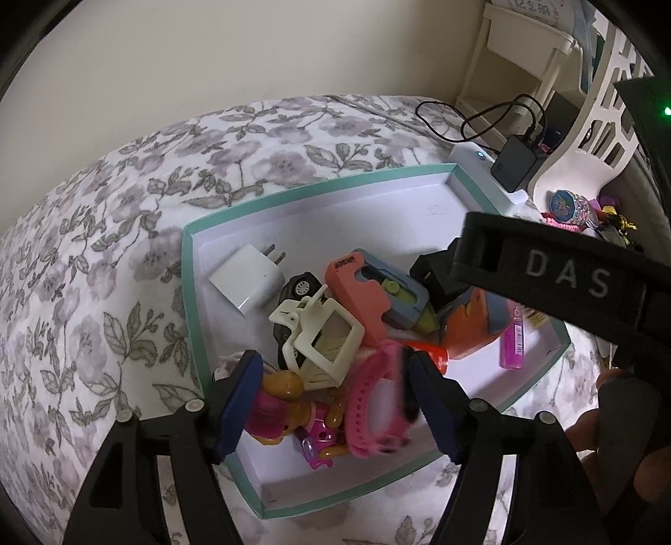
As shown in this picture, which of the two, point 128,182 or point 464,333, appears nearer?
point 464,333

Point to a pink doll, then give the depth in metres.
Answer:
[273,403], 0.114 metres

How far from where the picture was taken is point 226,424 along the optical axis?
70 mm

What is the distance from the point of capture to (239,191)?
0.241m

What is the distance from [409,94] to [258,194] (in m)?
0.445

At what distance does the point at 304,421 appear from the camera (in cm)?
12.8

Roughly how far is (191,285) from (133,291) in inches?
3.38

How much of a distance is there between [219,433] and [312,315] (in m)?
0.089

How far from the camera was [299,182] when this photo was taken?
0.255m

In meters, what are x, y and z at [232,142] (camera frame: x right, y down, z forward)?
(-0.139, -0.200, 0.292)

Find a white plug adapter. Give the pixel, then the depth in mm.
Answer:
[248,281], 175 mm

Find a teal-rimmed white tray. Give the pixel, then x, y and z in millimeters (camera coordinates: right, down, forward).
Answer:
(190, 268), at (-117, -16, 186)

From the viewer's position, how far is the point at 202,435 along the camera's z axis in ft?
0.206

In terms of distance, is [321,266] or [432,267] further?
[321,266]

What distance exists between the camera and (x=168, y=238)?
22.3 cm

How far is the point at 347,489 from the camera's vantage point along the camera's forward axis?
14.1 centimetres

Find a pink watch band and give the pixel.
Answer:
(373,403)

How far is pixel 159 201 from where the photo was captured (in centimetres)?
24.4

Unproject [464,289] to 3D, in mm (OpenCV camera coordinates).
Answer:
(100, 1, 180)

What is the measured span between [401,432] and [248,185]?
0.262 meters

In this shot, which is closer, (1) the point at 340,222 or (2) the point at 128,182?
(1) the point at 340,222
